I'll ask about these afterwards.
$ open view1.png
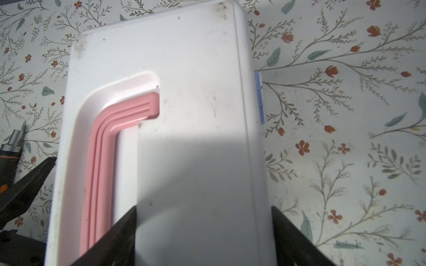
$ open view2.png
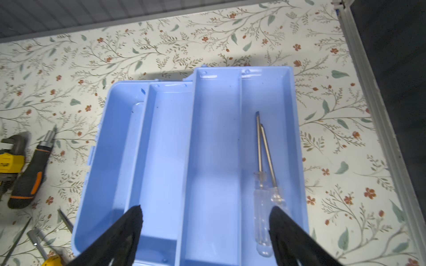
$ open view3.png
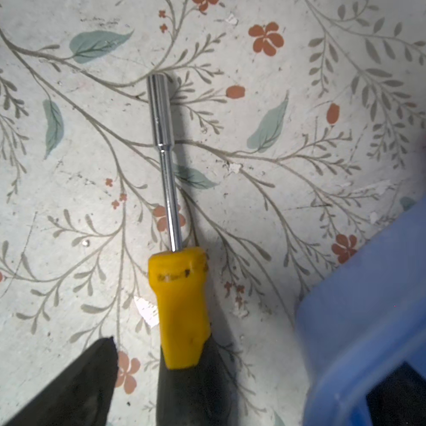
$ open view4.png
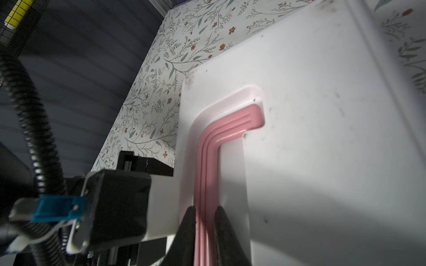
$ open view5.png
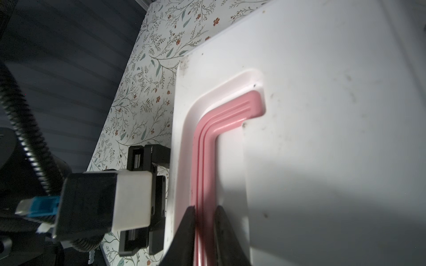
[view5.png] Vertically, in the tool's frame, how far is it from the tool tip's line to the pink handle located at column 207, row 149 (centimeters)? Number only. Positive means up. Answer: +2.8
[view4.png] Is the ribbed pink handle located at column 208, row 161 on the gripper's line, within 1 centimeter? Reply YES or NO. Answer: NO
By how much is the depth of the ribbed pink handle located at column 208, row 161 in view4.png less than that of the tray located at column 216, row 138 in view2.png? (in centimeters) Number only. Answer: 8.5
